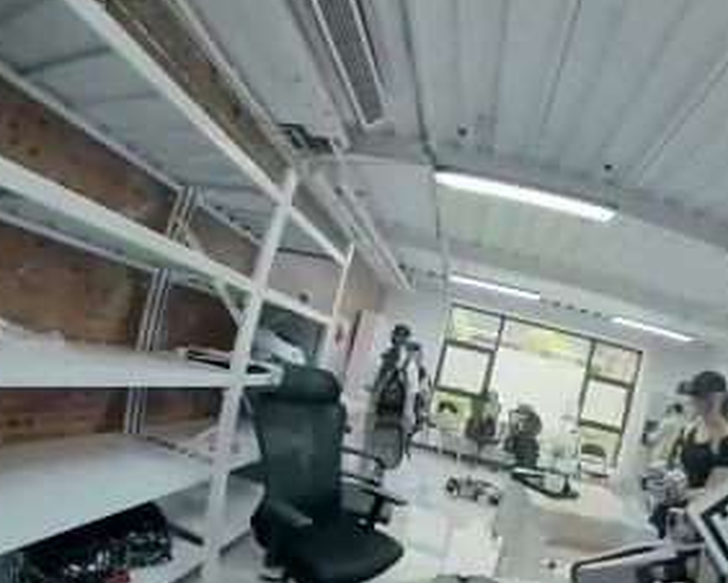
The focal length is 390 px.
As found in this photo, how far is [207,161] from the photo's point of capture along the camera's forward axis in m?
1.677

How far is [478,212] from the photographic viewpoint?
388.9 cm

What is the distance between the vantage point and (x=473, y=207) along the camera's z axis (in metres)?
3.814

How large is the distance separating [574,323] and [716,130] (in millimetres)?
3234

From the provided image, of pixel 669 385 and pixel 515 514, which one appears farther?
pixel 669 385

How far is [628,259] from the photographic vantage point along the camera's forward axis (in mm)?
3562

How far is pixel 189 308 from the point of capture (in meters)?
2.401

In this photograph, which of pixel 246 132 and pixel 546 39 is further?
pixel 246 132

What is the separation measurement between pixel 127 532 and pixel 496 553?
2.545m

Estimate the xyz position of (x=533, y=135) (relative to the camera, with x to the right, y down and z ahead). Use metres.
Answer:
(1.080, -1.101, 2.469)

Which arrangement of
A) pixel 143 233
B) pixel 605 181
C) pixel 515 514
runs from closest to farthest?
pixel 143 233, pixel 515 514, pixel 605 181

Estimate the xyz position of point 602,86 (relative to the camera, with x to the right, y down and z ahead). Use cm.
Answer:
(120.6, -118.8, 182.3)

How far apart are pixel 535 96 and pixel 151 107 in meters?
1.948

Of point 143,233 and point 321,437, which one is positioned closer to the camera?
point 143,233

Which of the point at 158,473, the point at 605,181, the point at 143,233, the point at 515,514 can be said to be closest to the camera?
the point at 143,233

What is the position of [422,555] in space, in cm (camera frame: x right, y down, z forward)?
(33.9, 183.7, 228.8)

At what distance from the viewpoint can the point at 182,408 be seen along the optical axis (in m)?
2.378

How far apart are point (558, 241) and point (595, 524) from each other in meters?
3.176

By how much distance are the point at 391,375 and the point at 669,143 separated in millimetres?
2877

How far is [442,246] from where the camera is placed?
4726 mm

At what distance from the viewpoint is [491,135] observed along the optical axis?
8.676ft

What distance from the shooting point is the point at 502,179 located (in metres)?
2.437

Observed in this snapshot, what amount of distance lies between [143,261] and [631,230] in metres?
3.658
